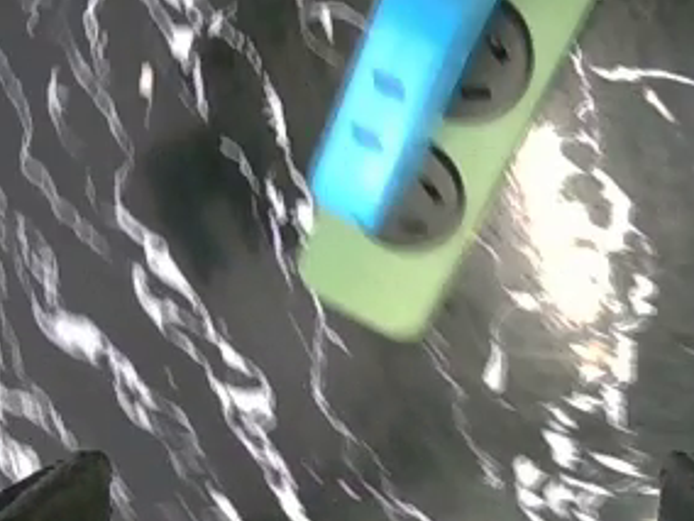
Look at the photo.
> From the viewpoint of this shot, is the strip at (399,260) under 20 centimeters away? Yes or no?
No
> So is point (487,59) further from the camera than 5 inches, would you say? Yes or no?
Yes
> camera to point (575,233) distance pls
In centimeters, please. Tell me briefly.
The camera is separated from point (575,233) by 30 centimeters.
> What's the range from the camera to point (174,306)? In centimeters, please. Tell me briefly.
Point (174,306) has a depth from the camera of 37 centimeters.
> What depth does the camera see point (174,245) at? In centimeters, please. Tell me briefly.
Relative to the camera, point (174,245) sits at a depth of 36 centimeters.
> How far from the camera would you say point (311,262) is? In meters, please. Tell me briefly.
The camera sees point (311,262) at a depth of 0.31 meters.
